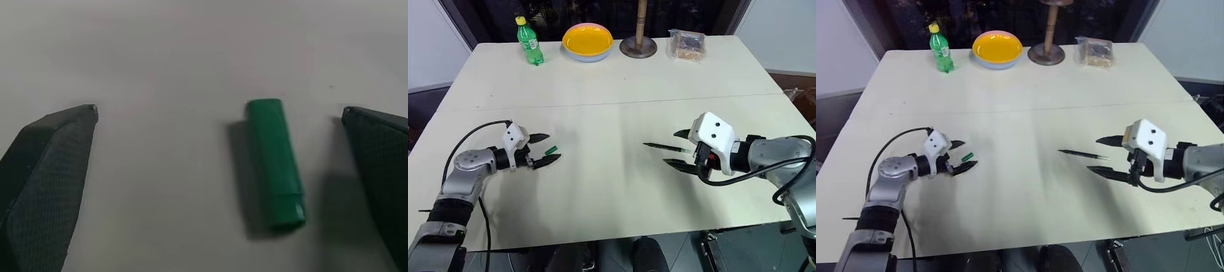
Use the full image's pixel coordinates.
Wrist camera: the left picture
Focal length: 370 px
Determine the length of the cap seen at column 274, row 161.
(1) 1.3 inches
(2) 0.9 inches
(3) 0.6 inches
Answer: 1
depth of the cap seen at column 274, row 161
(1) 3.5 inches
(2) 5.7 inches
Answer: 1
